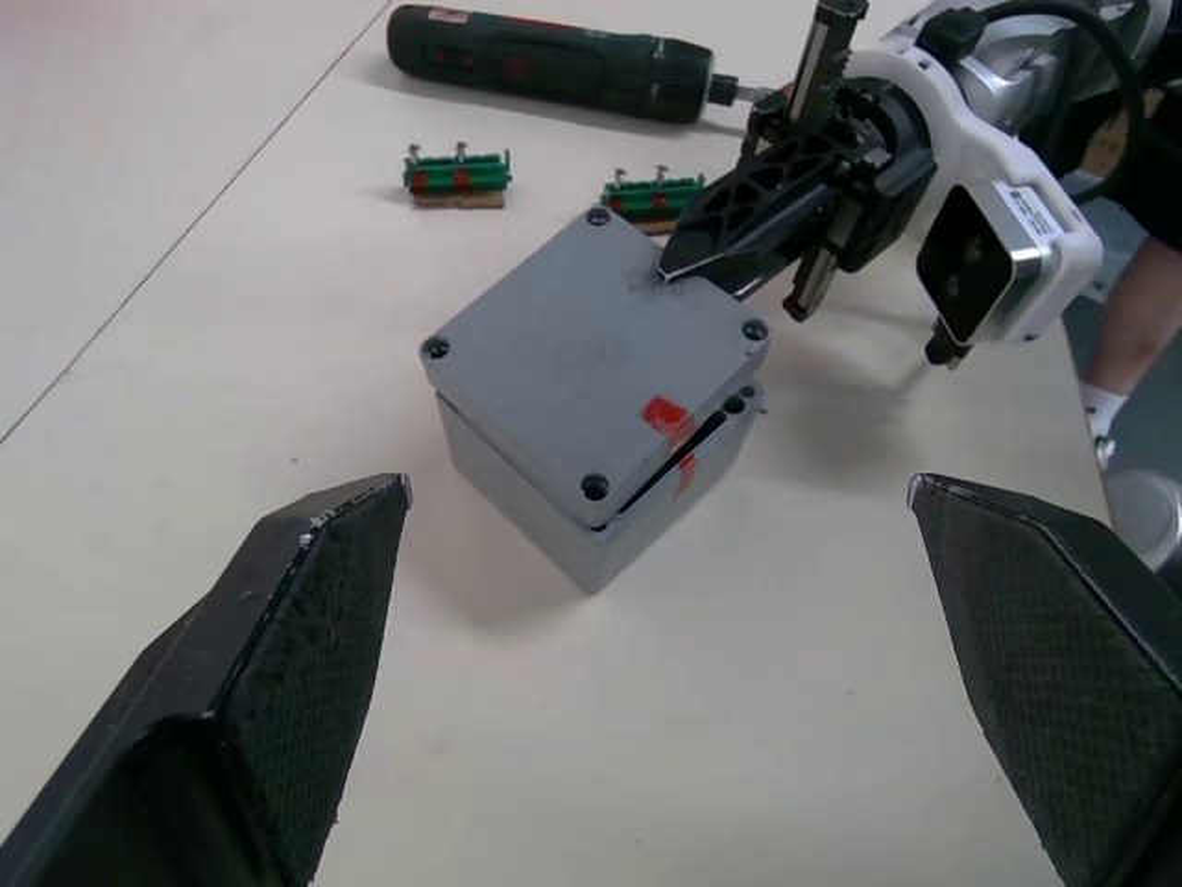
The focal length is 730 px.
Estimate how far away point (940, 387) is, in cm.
29.9
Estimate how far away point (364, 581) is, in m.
0.08
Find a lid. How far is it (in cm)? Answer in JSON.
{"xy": [593, 352], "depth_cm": 20.4}
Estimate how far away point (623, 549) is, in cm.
22.1
